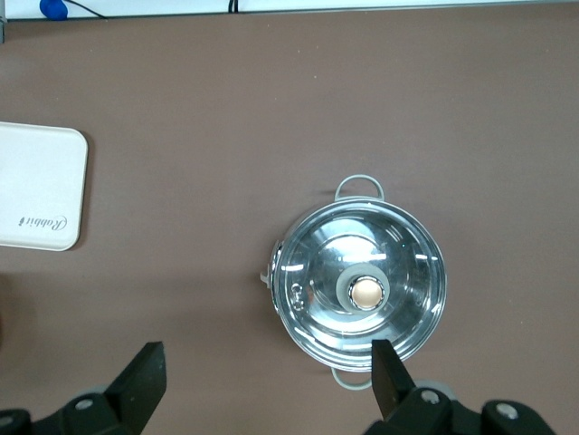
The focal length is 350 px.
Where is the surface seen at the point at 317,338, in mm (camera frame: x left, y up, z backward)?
(-37, -175, -514)

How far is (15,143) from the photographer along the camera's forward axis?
62.2 centimetres

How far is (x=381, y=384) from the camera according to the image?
133mm

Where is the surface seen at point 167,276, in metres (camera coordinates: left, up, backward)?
(0.221, -0.103, -0.624)

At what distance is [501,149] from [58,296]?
2.741 ft

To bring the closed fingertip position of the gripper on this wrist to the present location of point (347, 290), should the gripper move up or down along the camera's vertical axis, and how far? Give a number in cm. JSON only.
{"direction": "down", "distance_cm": 3.1}

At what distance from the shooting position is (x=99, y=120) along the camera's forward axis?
2.055 ft

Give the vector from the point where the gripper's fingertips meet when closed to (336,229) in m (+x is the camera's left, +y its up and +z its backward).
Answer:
(-0.086, 0.042, -0.417)

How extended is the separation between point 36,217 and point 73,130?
6.69 inches

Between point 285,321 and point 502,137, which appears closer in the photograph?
point 285,321

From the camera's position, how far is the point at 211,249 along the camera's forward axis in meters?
0.62

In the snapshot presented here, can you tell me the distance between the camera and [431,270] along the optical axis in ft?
1.63

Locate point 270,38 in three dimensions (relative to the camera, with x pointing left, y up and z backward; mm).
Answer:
(39, 322, -622)

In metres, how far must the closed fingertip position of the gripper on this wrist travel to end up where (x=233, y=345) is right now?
0.50

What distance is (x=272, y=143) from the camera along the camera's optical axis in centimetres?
62.1

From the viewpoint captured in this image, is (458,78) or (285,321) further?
(458,78)

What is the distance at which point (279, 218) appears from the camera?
62.1 cm

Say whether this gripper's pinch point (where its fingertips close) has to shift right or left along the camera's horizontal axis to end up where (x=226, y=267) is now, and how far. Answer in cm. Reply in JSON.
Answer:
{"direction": "left", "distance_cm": 10.5}

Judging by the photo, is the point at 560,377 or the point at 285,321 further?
the point at 560,377

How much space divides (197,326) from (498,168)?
1.975 ft

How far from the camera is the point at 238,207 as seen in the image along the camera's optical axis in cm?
62.2

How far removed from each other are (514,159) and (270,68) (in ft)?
1.51

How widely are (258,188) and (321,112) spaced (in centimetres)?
17.5

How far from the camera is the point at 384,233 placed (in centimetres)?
54.2

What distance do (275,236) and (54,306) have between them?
42.0 centimetres
